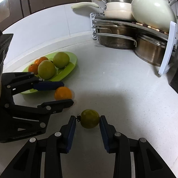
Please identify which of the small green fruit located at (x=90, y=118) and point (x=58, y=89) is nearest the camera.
The small green fruit located at (x=90, y=118)
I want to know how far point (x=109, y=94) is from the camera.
Roughly 17 cm
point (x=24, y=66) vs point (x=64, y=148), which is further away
Point (x=24, y=66)
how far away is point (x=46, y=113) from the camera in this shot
Roughly 10 cm
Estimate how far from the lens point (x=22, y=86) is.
Roughly 11 cm
